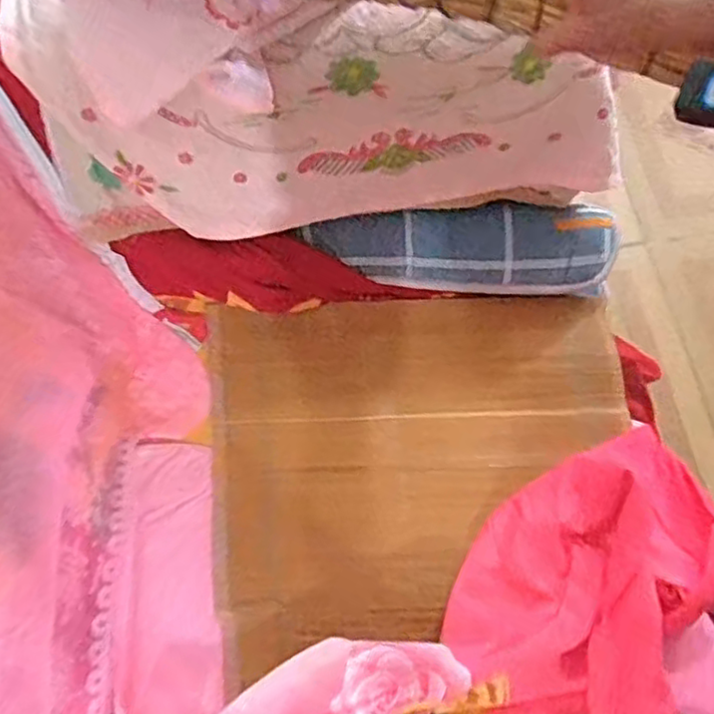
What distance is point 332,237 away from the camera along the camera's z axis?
0.765 metres

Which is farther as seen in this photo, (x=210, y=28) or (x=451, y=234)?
(x=451, y=234)

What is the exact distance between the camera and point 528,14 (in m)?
0.455

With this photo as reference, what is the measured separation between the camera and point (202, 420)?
2.672 feet

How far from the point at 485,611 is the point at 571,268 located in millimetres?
387

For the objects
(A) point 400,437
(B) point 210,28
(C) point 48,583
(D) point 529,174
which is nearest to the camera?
(B) point 210,28

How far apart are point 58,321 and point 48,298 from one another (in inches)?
1.03

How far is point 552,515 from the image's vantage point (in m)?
0.721

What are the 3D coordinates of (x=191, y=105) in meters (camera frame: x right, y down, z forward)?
(-0.156, -0.239, 0.624)

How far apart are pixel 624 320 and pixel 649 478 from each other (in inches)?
17.01

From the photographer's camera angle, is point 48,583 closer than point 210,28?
No

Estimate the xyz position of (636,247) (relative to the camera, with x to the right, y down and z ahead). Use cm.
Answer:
(47.4, -18.7, 112.2)

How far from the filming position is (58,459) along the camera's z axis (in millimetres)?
678

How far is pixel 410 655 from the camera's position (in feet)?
2.193

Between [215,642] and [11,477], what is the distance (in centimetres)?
28.6

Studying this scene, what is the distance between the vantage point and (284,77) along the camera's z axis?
2.031 feet

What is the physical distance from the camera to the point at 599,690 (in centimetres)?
68.2

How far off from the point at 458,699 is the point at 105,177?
1.997ft

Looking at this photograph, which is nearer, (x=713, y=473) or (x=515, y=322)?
(x=515, y=322)

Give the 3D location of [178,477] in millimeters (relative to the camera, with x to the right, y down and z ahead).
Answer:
(-200, 132, 791)

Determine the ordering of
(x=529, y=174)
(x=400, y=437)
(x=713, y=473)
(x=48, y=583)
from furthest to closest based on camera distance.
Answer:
(x=713, y=473), (x=400, y=437), (x=529, y=174), (x=48, y=583)

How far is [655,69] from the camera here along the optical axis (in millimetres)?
454

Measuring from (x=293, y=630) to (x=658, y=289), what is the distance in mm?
781
